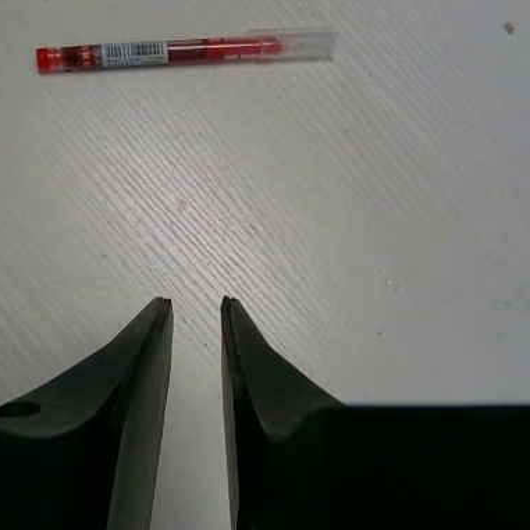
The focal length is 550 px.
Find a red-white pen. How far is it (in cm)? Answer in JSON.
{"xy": [309, 42], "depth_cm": 26.6}
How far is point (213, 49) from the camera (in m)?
0.256
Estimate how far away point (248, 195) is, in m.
0.252
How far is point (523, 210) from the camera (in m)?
0.274
